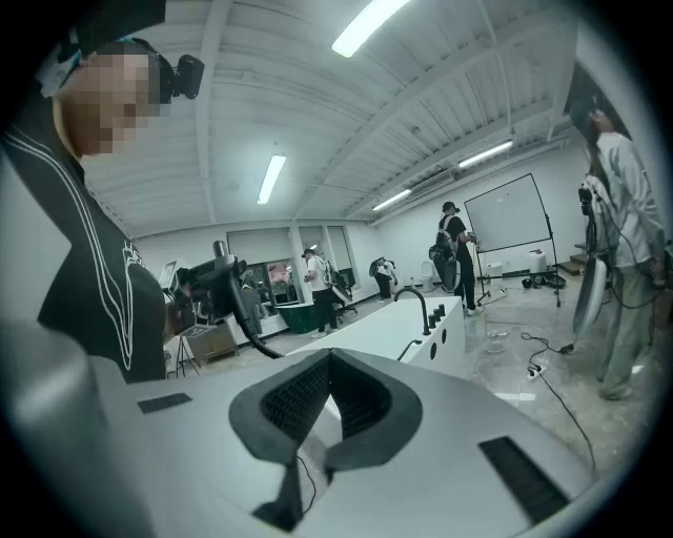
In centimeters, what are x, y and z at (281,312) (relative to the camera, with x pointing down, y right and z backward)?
(85.8, -108.8, -305.3)

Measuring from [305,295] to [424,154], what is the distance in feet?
13.25

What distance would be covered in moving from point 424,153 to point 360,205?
2.03 metres

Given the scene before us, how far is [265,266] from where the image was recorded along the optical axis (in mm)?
3501

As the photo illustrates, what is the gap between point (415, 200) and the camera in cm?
388.2

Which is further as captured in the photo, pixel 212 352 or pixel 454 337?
pixel 212 352

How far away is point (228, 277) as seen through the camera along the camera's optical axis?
0.27m

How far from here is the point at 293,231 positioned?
392.8cm

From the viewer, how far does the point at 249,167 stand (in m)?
1.87

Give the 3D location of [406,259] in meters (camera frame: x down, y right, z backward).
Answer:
(-0.362, 2.296, -4.838)

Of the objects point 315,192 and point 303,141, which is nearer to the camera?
point 303,141

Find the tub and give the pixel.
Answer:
[405,335]

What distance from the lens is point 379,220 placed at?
4.97 metres

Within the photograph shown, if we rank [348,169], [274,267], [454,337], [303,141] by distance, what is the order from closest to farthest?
[454,337]
[303,141]
[348,169]
[274,267]

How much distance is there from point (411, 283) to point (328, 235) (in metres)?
3.05

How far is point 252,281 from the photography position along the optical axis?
325.7 centimetres

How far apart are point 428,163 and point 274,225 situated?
142.09 inches

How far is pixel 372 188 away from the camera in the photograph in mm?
3508
